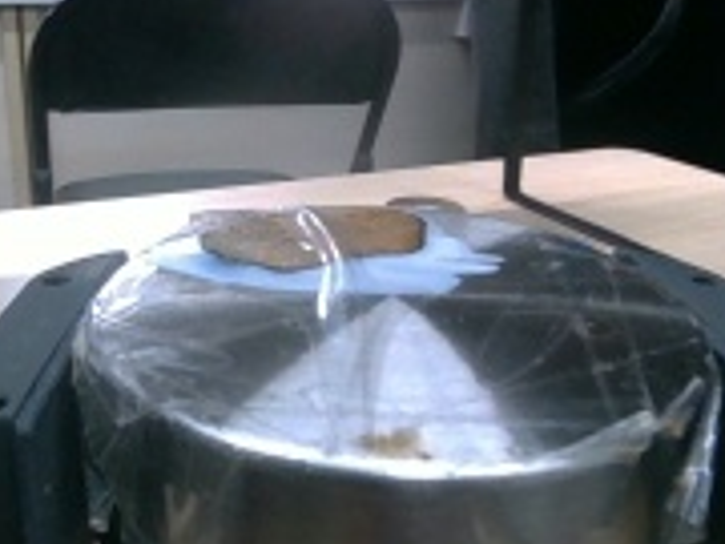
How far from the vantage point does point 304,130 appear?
64.95 inches

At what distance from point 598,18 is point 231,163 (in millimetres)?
692

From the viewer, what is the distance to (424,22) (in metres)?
1.77

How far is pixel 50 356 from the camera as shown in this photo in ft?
0.26

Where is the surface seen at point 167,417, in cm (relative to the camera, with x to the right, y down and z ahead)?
(-1.5, 1.1, 6.6)

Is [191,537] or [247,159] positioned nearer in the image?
[191,537]

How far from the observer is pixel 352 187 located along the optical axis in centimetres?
61.8

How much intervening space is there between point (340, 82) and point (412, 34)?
2.549 ft

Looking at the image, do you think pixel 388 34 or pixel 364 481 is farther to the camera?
pixel 388 34

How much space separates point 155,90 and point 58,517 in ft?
3.02

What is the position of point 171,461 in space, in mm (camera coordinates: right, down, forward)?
(-15, 14, 66)

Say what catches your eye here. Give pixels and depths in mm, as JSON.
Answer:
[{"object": "shiny metal lid", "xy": [400, 421], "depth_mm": 67}]

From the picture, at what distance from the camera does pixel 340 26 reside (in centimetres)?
100.2

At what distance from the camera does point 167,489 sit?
0.220ft

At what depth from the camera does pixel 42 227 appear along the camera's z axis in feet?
1.64

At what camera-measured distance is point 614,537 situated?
0.07 metres

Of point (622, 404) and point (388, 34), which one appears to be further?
point (388, 34)

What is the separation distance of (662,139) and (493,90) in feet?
1.05
